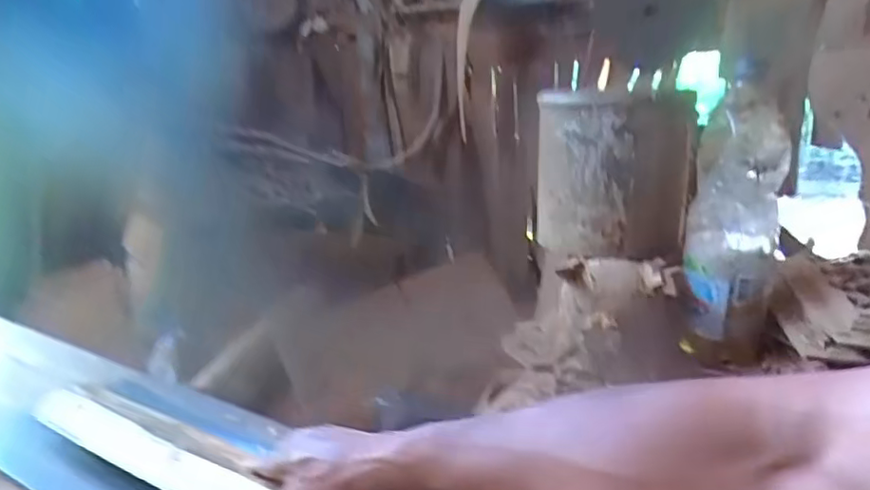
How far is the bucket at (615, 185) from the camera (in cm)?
67.0
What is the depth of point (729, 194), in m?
0.577
